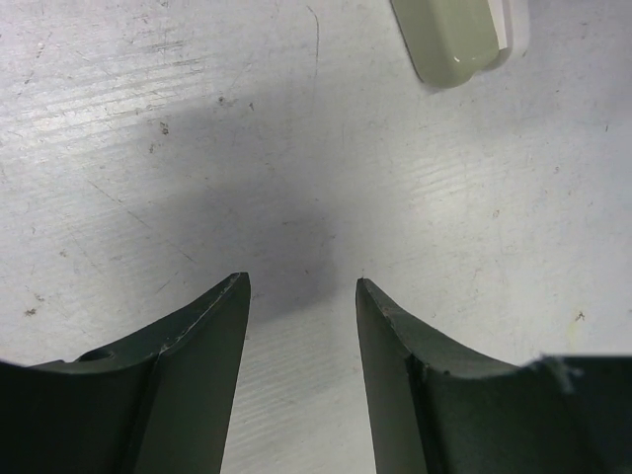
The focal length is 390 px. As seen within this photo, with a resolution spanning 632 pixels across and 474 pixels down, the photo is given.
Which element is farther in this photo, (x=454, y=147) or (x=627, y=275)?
(x=627, y=275)

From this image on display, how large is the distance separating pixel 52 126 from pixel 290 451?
7.13 inches

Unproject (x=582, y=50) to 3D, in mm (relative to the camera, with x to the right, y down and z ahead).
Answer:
(133, -95, 191)

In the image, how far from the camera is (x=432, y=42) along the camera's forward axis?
0.486 feet

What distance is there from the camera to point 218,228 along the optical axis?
0.520 feet

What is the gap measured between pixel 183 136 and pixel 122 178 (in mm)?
27

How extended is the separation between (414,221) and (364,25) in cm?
8.8

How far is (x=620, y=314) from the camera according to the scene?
0.26m

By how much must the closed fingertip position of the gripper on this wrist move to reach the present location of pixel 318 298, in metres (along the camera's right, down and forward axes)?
(0.007, 0.010, 0.032)

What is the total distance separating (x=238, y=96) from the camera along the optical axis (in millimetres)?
148

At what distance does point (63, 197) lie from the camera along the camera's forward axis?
13.8 centimetres

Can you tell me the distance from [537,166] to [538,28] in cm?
6.5

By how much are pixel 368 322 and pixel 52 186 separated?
0.12 m

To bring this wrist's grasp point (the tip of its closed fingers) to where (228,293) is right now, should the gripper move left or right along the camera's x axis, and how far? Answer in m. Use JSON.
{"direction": "left", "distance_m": 0.022}

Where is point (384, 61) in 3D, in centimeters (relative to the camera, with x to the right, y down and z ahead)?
(3.0, -7.5, 16.1)

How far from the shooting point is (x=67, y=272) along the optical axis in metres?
0.14

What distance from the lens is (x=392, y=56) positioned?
16.2cm

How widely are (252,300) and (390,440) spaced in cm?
10.0

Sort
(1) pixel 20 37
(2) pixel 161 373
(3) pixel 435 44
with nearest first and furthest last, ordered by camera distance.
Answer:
(2) pixel 161 373, (1) pixel 20 37, (3) pixel 435 44

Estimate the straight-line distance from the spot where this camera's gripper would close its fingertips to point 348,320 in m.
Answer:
0.05

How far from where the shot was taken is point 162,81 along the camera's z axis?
13.8 cm

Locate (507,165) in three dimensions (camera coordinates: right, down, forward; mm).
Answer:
(98, -38, 195)

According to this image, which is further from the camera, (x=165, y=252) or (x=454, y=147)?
(x=454, y=147)

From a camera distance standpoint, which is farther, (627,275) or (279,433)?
(627,275)

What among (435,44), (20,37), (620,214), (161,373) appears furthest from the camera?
(620,214)

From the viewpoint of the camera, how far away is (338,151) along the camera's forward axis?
0.17 meters

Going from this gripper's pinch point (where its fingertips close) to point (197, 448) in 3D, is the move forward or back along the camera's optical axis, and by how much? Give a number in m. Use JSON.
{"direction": "back", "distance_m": 0.058}
